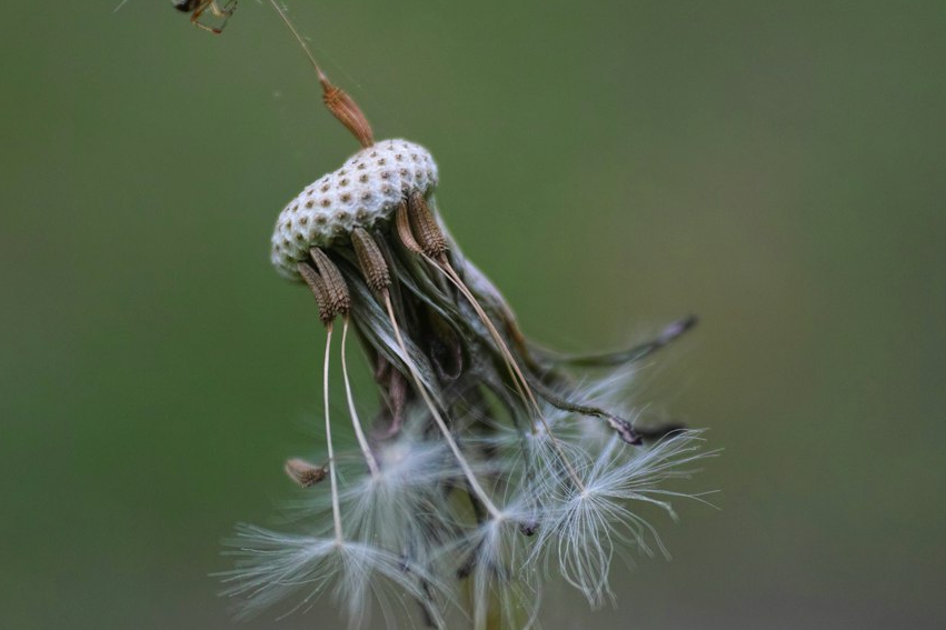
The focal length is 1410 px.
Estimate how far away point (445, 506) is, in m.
0.073
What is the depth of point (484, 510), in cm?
7.3
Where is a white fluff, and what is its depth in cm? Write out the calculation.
Location: (320, 575)
Edge pixels: (223, 572), (428, 589)
Size in pixels = √((428 − 223)² + (589 − 572)²) = 206 px
True size ≈ 1.1 cm
Distance from the camera = focal length × true size ÷ size in pixels = 1410 × 1.1 ÷ 206 = 7.5 cm
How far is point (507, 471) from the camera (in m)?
0.074
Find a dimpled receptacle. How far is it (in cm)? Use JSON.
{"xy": [350, 199], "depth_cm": 6.4}
